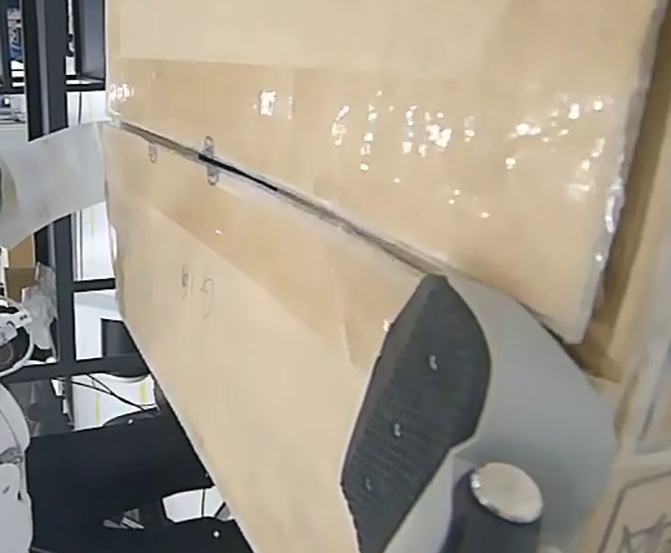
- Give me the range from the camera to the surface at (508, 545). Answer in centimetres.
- 7.0 cm
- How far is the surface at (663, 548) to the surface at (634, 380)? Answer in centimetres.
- 2.7 cm
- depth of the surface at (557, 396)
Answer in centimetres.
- 8.8 cm
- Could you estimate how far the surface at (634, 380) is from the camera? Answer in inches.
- 4.1 in
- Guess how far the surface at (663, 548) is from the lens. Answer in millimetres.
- 110 mm
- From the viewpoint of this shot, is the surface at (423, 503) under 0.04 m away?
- no
